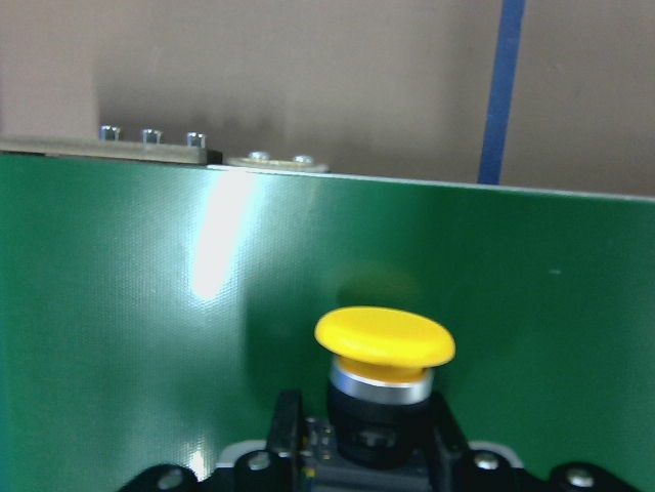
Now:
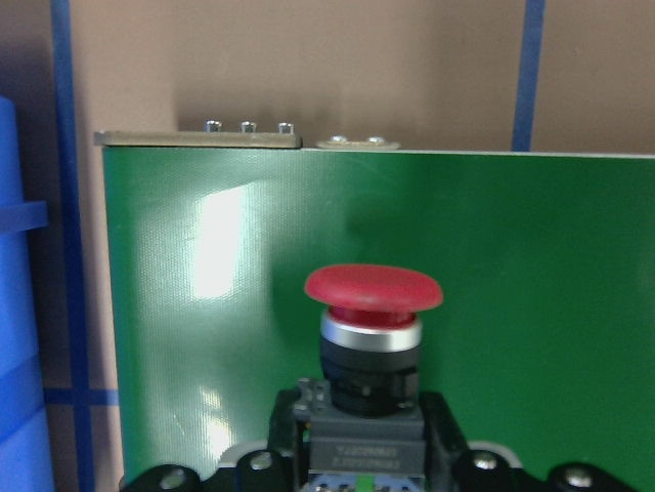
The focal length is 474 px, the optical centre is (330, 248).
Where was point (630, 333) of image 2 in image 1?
[597, 407]
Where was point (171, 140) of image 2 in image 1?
[49, 147]
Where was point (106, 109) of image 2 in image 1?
[20, 105]
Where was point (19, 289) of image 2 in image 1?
out of view
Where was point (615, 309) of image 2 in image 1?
[579, 377]
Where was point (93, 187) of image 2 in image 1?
hidden
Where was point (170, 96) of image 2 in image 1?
[92, 94]
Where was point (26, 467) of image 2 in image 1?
out of view
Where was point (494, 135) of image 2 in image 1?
[460, 159]
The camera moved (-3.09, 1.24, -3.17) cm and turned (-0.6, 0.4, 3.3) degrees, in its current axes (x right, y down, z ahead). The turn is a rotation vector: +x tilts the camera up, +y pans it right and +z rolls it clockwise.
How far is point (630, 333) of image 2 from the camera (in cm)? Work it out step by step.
In image 1: (597, 407)
Lens distortion: small
Without the rotation = (597, 407) rotated by (0.6, -0.4, -3.3) degrees = (600, 385)
Parallax in y = 385 - 333 = 52 px
Pixels from centre = 385 - 248 = 137 px
Depth = (focal length * move down - pixels from centre * move ahead) / parallax = (474 * 1.24 - 137 * (-3.17)) / 52 = (587.76 - (-434.29)) / 52 = 1022.05 / 52 = 19.7 cm
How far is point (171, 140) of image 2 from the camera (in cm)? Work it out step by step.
In image 1: (49, 147)
Lens distortion: small
Without the rotation = (49, 147) rotated by (0.6, -0.4, -3.3) degrees = (38, 158)
Parallax in x = 38 - 171 = -133 px
Pixels from centre = 38 - 330 = -292 px
Depth = (focal length * move right - pixels from centre * move ahead) / parallax = (474 * (-3.09) - (-292) * (-3.17)) / (-133) = (-1464.66 - 925.64) / (-133) = -2390.3 / (-133) = 18.0 cm
